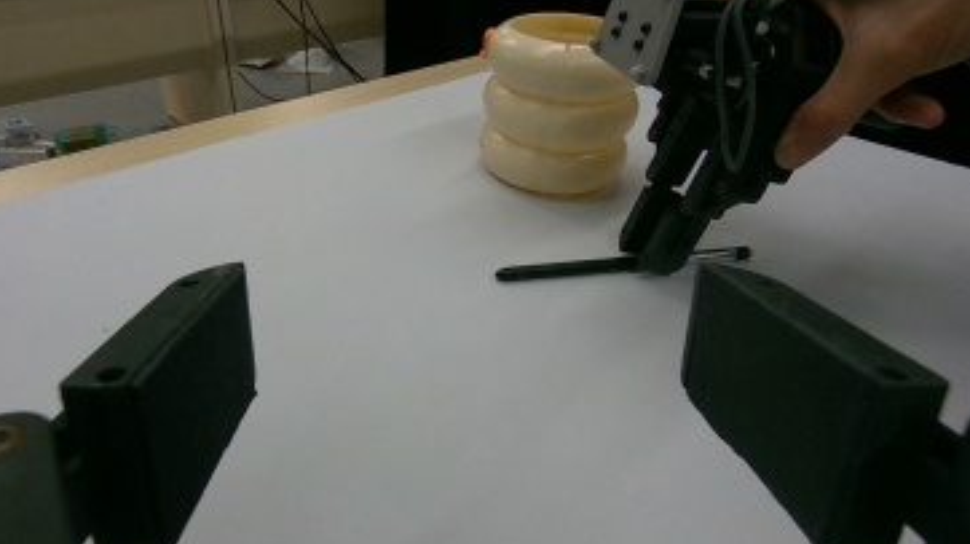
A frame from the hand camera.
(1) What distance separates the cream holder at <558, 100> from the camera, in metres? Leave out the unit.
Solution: 0.352
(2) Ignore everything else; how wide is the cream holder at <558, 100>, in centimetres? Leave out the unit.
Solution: 9.4
